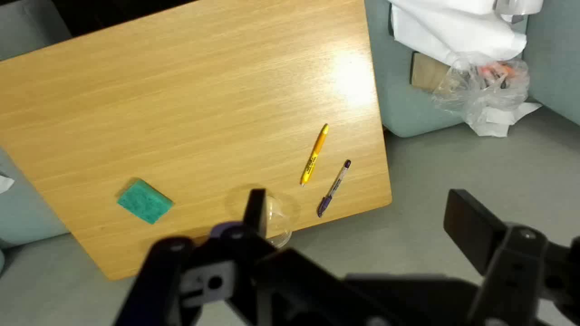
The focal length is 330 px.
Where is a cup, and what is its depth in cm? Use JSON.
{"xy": [278, 223], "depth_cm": 71.6}
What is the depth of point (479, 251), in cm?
13.1
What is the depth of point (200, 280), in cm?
11.2
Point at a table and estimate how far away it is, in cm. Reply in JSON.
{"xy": [204, 90], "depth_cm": 55.0}
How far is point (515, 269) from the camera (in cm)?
9.0
